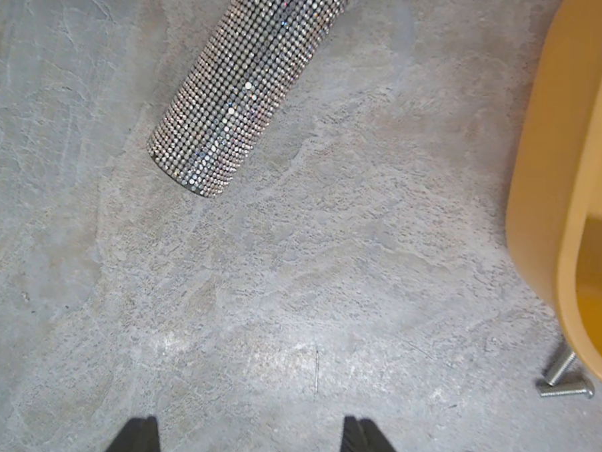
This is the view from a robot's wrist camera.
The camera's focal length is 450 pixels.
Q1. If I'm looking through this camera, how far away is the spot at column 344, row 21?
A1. 19.3 centimetres

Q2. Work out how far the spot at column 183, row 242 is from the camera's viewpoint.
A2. 21.7 centimetres

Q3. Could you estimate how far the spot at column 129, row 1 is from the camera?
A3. 18.5 centimetres

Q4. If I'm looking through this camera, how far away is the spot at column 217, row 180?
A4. 18.0 centimetres

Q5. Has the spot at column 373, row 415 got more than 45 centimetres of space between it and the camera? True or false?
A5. false

